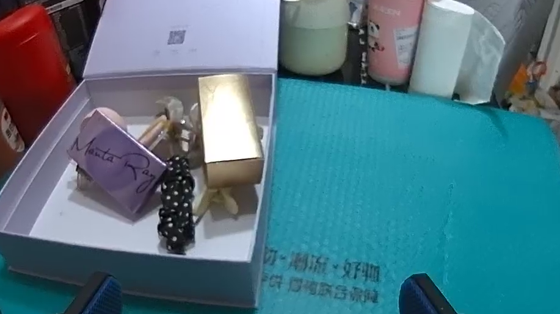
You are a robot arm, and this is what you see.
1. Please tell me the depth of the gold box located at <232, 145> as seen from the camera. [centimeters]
28.7 centimeters.
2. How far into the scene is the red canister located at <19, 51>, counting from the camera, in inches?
13.0 inches.
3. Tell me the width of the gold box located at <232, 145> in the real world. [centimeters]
4.4 centimeters.
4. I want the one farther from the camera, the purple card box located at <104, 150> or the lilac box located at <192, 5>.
The lilac box.
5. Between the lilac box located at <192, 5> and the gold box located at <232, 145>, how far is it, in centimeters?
21.7 centimeters.
